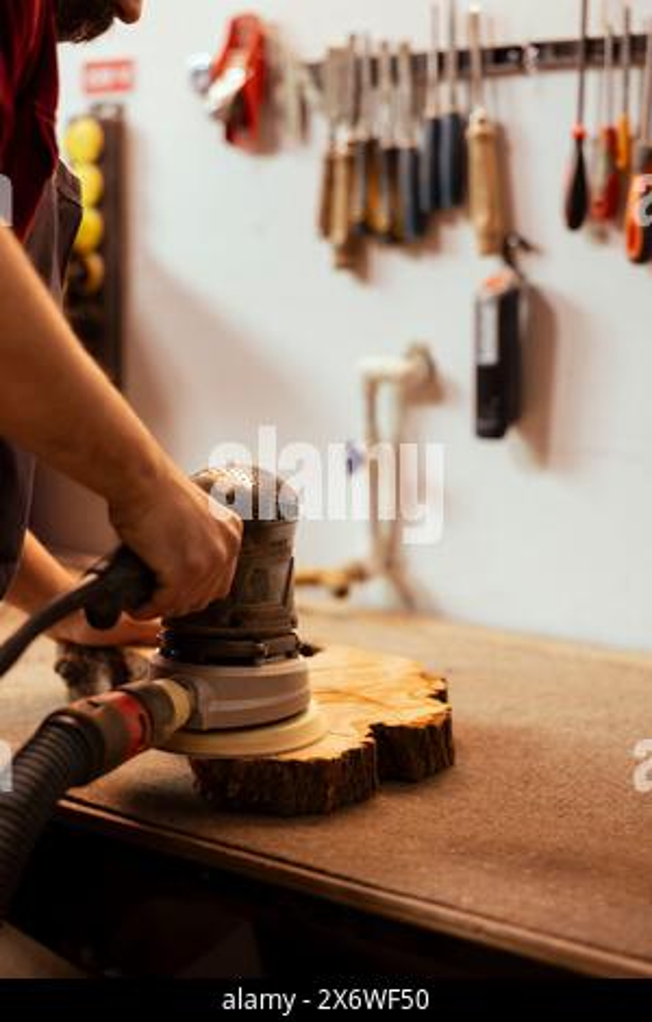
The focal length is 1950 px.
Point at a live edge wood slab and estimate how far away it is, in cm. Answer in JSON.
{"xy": [350, 746], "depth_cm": 157.0}
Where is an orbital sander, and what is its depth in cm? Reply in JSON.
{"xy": [246, 636], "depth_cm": 156.1}
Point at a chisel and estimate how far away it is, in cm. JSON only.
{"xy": [344, 164], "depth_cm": 217.4}
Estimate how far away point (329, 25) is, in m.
2.200
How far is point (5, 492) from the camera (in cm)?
155.0
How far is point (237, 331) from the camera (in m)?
2.333
